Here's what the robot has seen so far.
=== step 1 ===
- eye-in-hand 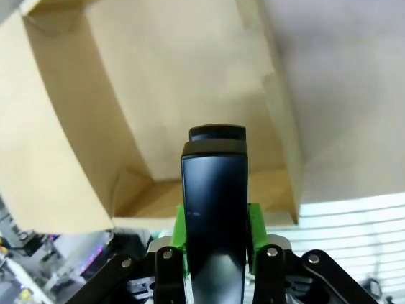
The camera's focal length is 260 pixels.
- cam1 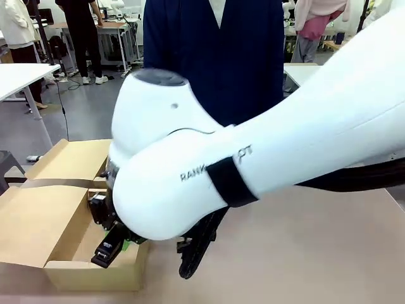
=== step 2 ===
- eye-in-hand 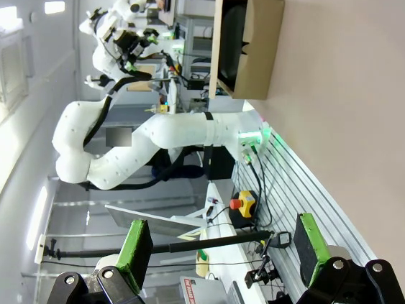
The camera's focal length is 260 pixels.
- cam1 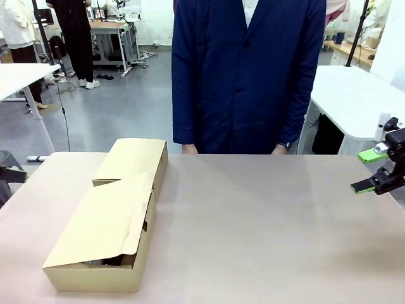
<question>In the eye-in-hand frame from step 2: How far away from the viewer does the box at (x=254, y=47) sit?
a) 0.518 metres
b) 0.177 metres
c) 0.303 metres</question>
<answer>a</answer>
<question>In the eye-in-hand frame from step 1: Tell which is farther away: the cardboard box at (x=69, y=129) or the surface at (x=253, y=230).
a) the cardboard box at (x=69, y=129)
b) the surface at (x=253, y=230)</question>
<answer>a</answer>
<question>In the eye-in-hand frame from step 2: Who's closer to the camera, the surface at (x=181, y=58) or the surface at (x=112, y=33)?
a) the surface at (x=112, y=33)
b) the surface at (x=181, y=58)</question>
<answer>a</answer>
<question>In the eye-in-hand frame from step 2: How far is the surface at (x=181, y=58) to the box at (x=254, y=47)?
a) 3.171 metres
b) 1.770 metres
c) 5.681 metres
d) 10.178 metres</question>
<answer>b</answer>
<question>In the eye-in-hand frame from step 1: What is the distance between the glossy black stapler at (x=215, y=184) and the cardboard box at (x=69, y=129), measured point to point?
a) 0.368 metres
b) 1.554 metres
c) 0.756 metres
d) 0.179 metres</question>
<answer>d</answer>
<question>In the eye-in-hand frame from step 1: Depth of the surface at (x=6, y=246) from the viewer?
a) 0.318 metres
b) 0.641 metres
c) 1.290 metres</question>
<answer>c</answer>
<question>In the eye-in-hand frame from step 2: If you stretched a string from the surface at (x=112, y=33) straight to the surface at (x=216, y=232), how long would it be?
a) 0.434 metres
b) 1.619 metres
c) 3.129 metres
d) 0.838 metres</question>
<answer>d</answer>
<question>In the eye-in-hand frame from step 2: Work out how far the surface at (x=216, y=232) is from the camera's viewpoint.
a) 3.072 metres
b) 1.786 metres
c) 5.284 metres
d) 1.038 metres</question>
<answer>d</answer>
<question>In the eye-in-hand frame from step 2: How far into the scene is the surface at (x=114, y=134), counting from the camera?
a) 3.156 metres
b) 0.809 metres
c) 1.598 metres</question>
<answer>b</answer>
